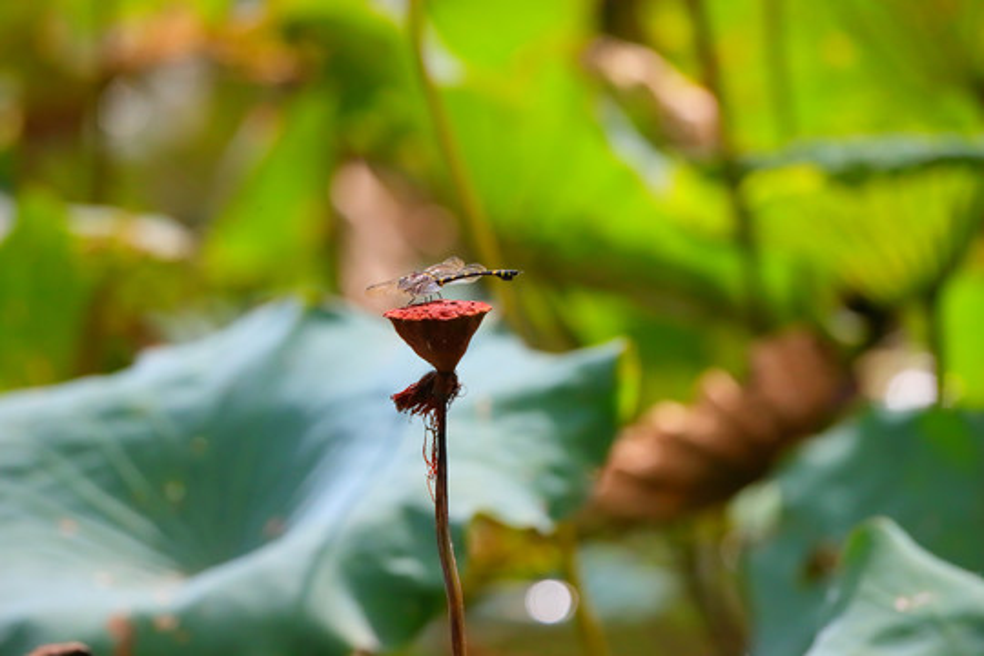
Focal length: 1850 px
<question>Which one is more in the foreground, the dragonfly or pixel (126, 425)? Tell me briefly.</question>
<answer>The dragonfly, it seems.</answer>
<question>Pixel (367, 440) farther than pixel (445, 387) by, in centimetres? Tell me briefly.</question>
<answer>Depth difference is 38.7 centimeters.</answer>
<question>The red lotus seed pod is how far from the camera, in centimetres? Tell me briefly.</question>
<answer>About 76.3 centimeters.</answer>
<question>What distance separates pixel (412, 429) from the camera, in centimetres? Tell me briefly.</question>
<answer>Close to 115.9 centimeters.</answer>
